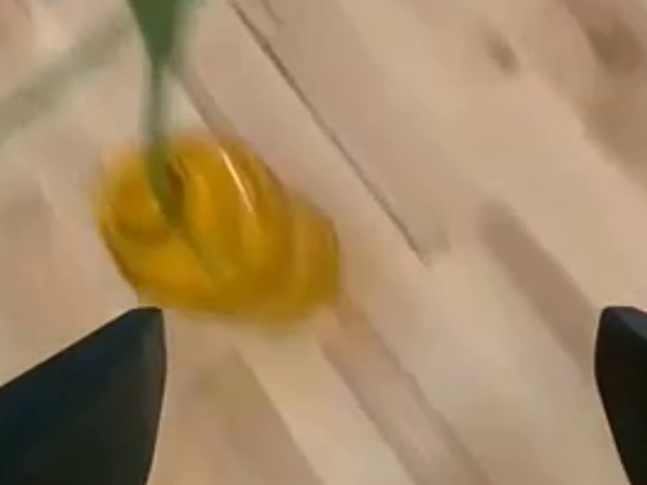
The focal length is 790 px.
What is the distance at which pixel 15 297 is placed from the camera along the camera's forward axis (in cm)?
38.6

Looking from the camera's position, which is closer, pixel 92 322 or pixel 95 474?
pixel 95 474

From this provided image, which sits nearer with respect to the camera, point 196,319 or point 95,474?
point 95,474

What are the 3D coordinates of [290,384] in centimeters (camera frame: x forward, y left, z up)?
(34.0, 1.4, -6.1)

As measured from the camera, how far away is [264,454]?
0.337m

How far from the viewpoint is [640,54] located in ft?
1.076

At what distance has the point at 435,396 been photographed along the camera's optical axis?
1.058 ft

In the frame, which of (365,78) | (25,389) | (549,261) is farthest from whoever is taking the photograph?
(365,78)

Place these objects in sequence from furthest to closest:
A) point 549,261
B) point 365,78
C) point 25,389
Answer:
point 365,78 > point 549,261 > point 25,389

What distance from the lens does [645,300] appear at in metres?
0.308

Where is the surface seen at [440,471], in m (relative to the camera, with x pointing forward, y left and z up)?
(0.316, -0.047, -0.091)

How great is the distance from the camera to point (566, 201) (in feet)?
1.064

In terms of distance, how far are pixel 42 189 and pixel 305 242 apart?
167 millimetres

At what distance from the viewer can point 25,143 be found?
0.403m

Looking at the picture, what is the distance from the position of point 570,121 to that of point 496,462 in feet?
0.471

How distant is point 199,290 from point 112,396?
17.5cm

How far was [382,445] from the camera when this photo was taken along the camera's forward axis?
1.064ft

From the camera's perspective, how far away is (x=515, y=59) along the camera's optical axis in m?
0.342

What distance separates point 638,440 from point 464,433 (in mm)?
227

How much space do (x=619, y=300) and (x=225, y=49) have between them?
215mm

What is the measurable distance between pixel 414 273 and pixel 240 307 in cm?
8.9

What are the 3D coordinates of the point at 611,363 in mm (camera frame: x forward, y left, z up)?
(105, -38, -16)

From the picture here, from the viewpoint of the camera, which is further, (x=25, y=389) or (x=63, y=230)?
(x=63, y=230)
